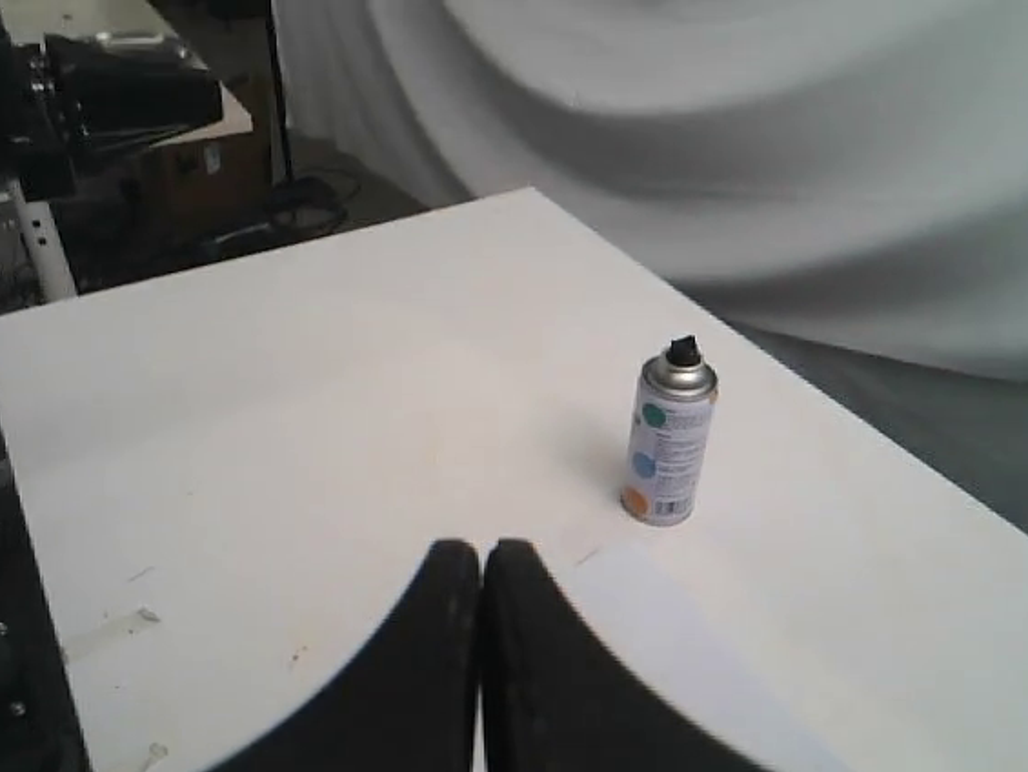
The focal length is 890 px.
### Teleop here, how wide is the spray can @ (670, 439) so I can set the jaws? Answer in mm.
57

### The paper @ (688, 683) is how far from the spray can @ (670, 439)? Answer in mm.
179

### From this vantage point, how far off is the spray can @ (670, 439)? Answer in mm.
694

### Could you tell me how long the spray can @ (670, 439) is in the real world? Answer in mm.
164

### camera to the paper @ (688, 683) distance pls
Answer in mm.
631

